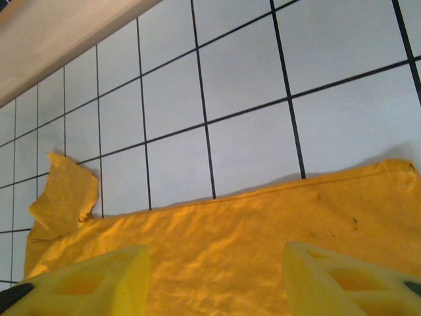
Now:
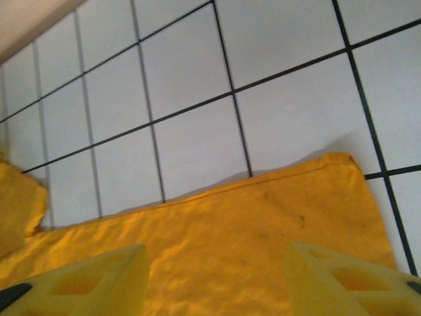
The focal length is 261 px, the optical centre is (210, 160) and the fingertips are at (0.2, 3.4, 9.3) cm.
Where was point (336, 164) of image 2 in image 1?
[394, 171]
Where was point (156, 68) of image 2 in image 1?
[213, 73]
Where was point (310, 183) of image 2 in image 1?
[366, 187]
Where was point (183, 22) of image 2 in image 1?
[242, 31]
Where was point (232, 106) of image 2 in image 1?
[287, 111]
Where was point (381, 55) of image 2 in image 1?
out of view
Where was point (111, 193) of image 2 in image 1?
[162, 187]
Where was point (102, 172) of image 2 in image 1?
[155, 167]
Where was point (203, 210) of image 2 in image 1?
[254, 208]
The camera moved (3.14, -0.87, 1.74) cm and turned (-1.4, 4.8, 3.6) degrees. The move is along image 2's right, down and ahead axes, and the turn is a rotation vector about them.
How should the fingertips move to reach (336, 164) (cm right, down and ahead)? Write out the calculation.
Same point in image 1: (394, 171)
Lens distortion: small
Corrected for the turn = (394, 171) rotated by (1.4, -4.8, -3.6) degrees = (363, 154)
Parallax in x = 363 - 336 = 27 px
Pixels from centre = 363 - 210 = 153 px
Depth = (focal length * move right - pixels from centre * move ahead) / parallax = (261 * 3.14 - 153 * 1.74) / 27 = (819.54 - 266.22) / 27 = 553.32 / 27 = 20.5 cm
Right of the camera = (x - centre x) * depth / focal length = (336 - 210) * 20.5 / 261 = 9.9 cm
Down from the camera = (y - centre y) * depth / focal length = (164 - 160) * 20.5 / 261 = 0.3 cm
From the fingertips = (right, down, depth) - fingertips = (9.9, 0.3, 20.5) - (0.2, 3.4, 9.3) = (9.7, -3.1, 11.2) cm
If I closed now, would that point be between the fingertips? no
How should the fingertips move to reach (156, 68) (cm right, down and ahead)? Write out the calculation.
Same point in image 1: (213, 73)
Lens distortion: small
Corrected for the turn = (213, 73) rotated by (1.4, -4.8, -3.6) degrees = (185, 66)
Parallax in x = 185 - 156 = 29 px
Pixels from centre = 185 - 210 = -25 px
Depth = (focal length * move right - pixels from centre * move ahead) / parallax = (261 * 3.14 - (-25) * 1.74) / 29 = (819.54 - (-43.5)) / 29 = 863.04 / 29 = 29.8 cm
Right of the camera = (x - centre x) * depth / focal length = (156 - 210) * 29.8 / 261 = -6.2 cm
Down from the camera = (y - centre y) * depth / focal length = (68 - 160) * 29.8 / 261 = -10.5 cm
From the fingertips = (right, down, depth) - fingertips = (-6.2, -10.5, 29.8) - (0.2, 3.4, 9.3) = (-6.4, -13.9, 20.5) cm
If I closed now, would that point be between the fingertips? no
